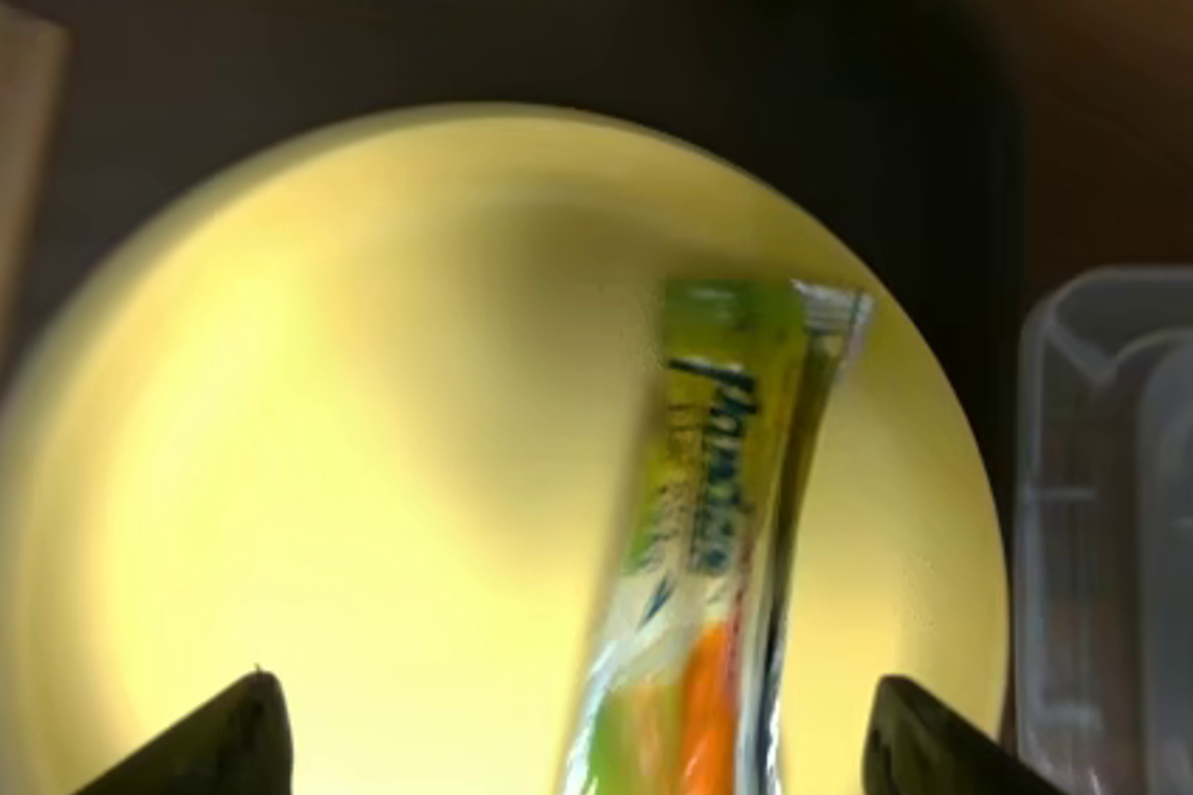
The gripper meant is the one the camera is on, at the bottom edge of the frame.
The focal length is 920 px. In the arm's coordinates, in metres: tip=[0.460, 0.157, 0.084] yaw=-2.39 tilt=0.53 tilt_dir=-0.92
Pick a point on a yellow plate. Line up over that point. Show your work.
Yellow plate: pixel (308, 458)
Where the gripper would land: (544, 642)
Offset right in the picture: about -0.046 m
Offset up in the picture: about 0.036 m
Picture right, in the arm's axes = (cos(yaw), sin(yaw)) = (cos(-2.39), sin(-2.39)) = (-0.731, -0.683)
Picture up, in the arm's axes = (-sin(yaw), cos(yaw)) = (0.683, -0.731)
Move = offset right * picture right + offset up * picture up = -0.046 * (-0.731, -0.683) + 0.036 * (0.683, -0.731) = (0.058, 0.005) m
New position = tip + move = (0.460, 0.157) + (0.058, 0.005) = (0.518, 0.162) m
Distance to move = sqrt(0.058^2 + 0.005^2) = 0.058 m
Lined up before moving (within 0.02 m)? 0.058 >= 0.02, so no
